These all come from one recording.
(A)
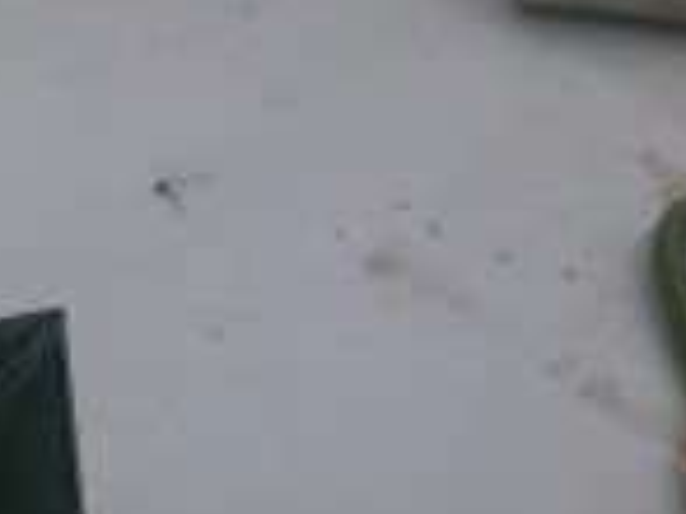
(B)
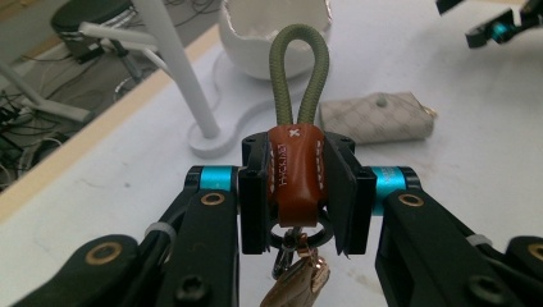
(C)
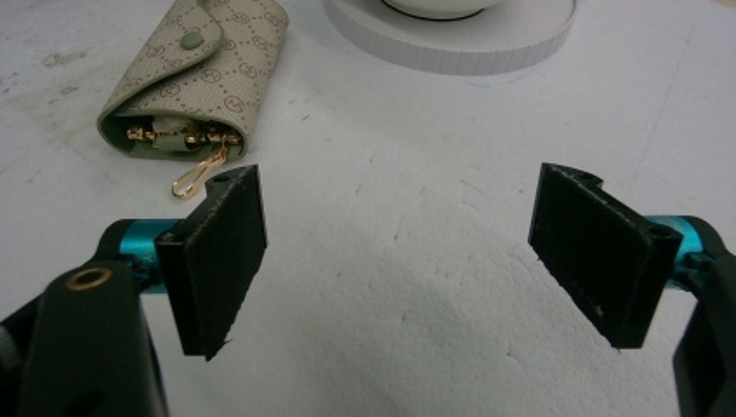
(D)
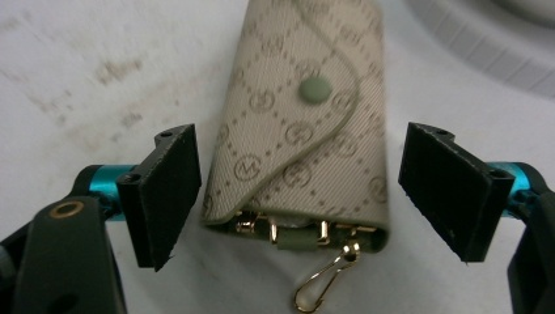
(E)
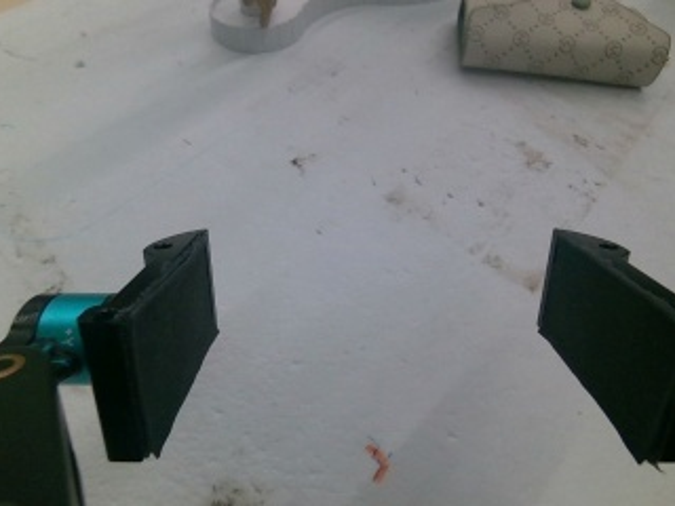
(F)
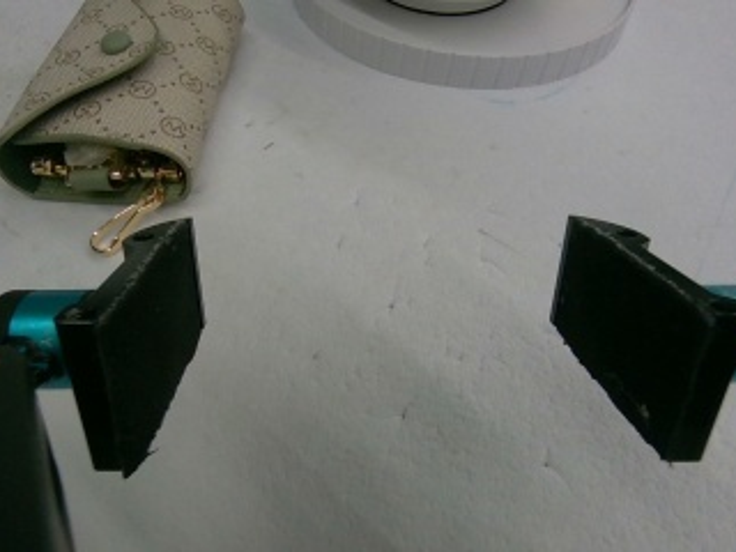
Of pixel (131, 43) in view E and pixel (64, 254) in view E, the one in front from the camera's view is pixel (64, 254) in view E.
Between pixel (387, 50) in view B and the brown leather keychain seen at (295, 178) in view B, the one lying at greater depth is pixel (387, 50) in view B.
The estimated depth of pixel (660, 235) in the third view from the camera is 3 inches.
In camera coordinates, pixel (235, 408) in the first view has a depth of 7 inches.
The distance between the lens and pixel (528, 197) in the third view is 7 inches.
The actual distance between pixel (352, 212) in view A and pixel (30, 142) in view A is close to 3 inches.
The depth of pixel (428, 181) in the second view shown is 10 inches.
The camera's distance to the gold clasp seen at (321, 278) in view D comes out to 4 inches.
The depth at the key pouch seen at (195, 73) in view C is 7 inches.
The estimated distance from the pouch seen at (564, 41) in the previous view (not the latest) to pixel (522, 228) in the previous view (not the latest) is 5 inches.
